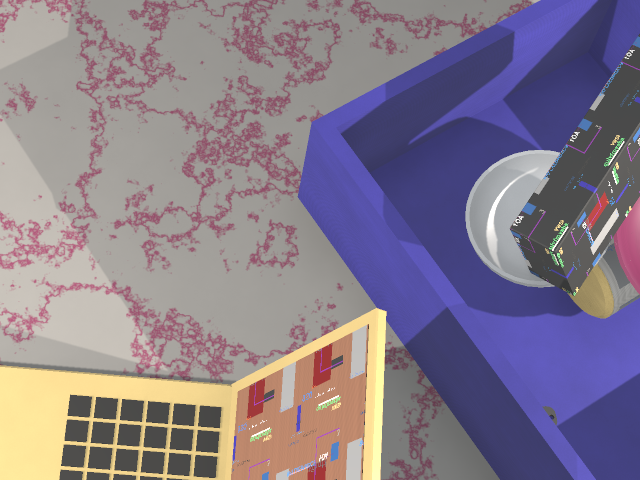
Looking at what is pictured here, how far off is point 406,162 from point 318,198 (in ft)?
0.32

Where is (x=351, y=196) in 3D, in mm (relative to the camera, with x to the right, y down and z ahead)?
(23, -32, 1167)

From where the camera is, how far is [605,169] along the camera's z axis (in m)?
1.09

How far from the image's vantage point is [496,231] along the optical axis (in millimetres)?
1214

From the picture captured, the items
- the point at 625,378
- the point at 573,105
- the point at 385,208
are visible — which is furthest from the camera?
the point at 573,105

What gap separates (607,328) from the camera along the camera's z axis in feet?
4.08

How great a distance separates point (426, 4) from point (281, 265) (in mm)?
279

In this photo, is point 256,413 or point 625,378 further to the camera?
point 625,378

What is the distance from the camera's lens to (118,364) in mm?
1195

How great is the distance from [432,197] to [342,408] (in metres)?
0.29

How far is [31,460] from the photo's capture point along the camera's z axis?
3.756ft

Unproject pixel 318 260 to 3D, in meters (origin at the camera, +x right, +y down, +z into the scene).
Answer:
(-0.001, 0.016, 1.249)

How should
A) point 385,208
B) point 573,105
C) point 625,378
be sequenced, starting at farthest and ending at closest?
point 573,105 → point 625,378 → point 385,208

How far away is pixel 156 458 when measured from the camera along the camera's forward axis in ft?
3.78

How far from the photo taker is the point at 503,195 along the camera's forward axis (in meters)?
1.22

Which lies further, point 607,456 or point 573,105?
point 573,105

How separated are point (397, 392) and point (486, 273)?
12.4cm

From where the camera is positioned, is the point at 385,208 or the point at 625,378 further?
the point at 625,378

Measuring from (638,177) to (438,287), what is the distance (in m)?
0.17

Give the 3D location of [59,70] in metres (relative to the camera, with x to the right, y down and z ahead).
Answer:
(-0.212, -0.138, 1.300)

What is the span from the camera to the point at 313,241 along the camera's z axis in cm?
125.5

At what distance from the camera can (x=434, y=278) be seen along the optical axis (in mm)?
1119

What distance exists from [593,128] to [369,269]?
8.20 inches
